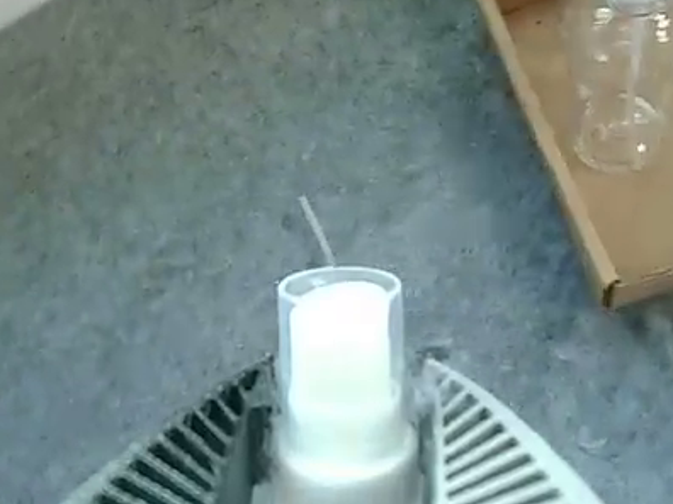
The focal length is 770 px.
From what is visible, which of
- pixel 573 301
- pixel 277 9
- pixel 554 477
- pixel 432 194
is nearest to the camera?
pixel 554 477

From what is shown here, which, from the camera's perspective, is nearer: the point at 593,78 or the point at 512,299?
the point at 593,78

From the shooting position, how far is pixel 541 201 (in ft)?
1.11

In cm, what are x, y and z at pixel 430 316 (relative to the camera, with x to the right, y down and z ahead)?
(4.1, 2.8, 33.5)

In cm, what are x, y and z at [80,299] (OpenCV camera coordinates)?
(-13.1, 2.4, 38.8)

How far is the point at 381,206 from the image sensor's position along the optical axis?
0.36 metres

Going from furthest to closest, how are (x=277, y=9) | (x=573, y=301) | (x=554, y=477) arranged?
(x=277, y=9), (x=573, y=301), (x=554, y=477)

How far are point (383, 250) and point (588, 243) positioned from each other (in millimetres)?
96

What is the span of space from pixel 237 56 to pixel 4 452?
0.23 meters

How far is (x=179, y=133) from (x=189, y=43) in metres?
0.05

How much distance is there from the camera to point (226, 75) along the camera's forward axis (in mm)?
403

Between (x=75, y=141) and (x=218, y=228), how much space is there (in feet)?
0.35

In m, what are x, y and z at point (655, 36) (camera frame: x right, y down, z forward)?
(0.103, -0.070, 0.256)

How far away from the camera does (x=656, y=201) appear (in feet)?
1.05

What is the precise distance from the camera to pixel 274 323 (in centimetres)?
35.5

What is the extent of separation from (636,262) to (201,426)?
0.808ft

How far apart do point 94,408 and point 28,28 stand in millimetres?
235

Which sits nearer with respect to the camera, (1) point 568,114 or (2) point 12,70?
(1) point 568,114

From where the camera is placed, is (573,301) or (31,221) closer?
(573,301)

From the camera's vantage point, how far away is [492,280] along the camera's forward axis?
33.3 cm

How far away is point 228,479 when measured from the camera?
0.350 ft

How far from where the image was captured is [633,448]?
29.9 cm

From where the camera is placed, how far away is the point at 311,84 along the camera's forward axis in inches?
15.23
